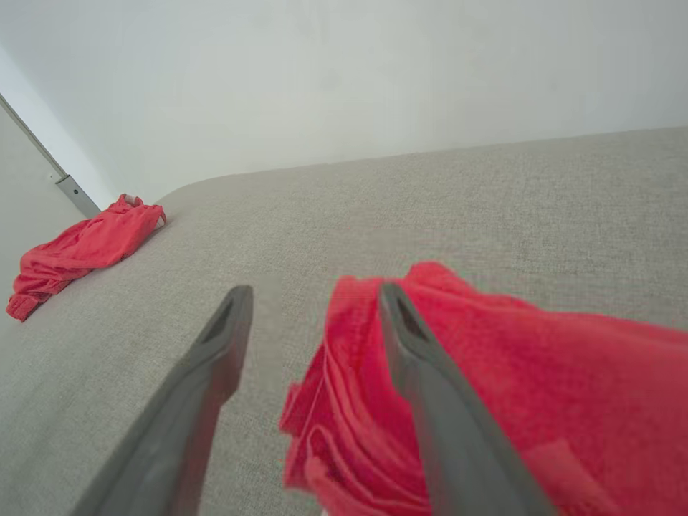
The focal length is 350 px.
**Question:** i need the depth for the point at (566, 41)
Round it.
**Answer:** 39 centimetres

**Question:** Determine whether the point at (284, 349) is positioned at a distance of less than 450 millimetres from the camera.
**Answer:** yep

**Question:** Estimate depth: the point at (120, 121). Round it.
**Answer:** 80 centimetres

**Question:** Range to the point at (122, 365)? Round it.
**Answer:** 24 centimetres

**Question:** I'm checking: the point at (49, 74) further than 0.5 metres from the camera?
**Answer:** yep

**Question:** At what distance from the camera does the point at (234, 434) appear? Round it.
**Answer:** 17 centimetres

